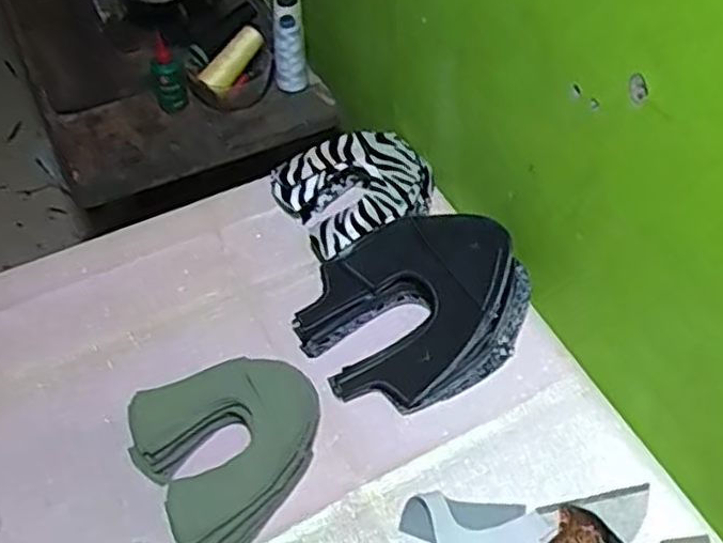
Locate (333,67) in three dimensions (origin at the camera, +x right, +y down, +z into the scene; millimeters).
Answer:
(-53, -387, 1389)

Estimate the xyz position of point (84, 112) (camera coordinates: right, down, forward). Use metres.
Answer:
(-0.411, -0.236, 1.093)

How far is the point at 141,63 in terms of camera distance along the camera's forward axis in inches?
46.01

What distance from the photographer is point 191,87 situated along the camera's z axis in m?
1.08

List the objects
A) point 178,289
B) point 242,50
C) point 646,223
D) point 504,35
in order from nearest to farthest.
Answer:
point 646,223, point 504,35, point 178,289, point 242,50

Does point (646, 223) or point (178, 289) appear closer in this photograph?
point (646, 223)

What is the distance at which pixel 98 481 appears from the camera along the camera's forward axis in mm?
748

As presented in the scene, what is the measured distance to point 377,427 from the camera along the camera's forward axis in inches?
30.38

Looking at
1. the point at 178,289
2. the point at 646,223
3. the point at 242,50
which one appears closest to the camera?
the point at 646,223

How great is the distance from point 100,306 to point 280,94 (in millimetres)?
433

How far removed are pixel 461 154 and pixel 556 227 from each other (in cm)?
20.4

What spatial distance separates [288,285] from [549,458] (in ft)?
1.15

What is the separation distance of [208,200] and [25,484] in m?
0.39

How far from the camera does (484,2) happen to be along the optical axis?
71.6 cm

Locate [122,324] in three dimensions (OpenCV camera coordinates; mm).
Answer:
(-270, 59, 842)

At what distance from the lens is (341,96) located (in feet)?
4.56

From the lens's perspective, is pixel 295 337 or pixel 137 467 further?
pixel 295 337

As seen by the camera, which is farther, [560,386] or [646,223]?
[560,386]

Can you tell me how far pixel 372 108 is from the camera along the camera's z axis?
4.355ft

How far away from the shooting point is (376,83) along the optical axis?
1.30 m

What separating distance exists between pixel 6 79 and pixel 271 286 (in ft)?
5.26

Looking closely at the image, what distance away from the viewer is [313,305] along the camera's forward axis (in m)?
0.84

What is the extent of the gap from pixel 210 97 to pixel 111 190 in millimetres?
203
